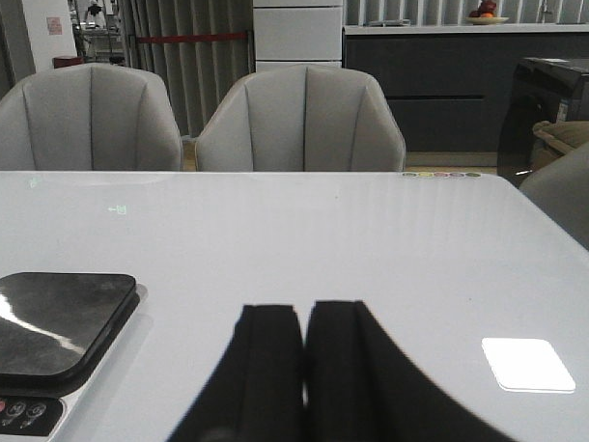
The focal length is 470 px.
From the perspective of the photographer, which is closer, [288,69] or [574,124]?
[288,69]

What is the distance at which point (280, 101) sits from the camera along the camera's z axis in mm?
1169

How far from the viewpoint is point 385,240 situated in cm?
62.0

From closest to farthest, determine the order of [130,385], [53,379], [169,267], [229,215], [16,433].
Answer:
1. [16,433]
2. [53,379]
3. [130,385]
4. [169,267]
5. [229,215]

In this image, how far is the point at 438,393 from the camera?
0.268 ft

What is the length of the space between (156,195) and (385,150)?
0.51 meters

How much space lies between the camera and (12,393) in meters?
0.34

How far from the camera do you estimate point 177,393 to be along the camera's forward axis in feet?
1.22

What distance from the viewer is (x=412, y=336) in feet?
1.43

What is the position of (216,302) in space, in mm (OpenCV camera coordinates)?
(-80, 84, 490)

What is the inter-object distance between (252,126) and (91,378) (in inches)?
34.53

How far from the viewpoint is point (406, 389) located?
0.08 metres

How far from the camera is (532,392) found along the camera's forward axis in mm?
373

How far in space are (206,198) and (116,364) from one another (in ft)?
1.31

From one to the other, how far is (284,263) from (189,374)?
20.0 centimetres

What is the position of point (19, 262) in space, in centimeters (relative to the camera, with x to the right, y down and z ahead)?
(-33.0, 5.0, 57.6)

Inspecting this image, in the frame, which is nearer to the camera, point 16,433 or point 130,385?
point 16,433

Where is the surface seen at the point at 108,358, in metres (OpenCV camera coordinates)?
(-0.148, 0.110, 0.384)

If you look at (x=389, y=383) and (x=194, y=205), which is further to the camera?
(x=194, y=205)

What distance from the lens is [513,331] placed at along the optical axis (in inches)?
17.39

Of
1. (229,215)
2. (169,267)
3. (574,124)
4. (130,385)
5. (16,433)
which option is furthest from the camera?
(574,124)

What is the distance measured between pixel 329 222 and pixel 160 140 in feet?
1.95

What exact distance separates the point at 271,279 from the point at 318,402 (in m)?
0.44
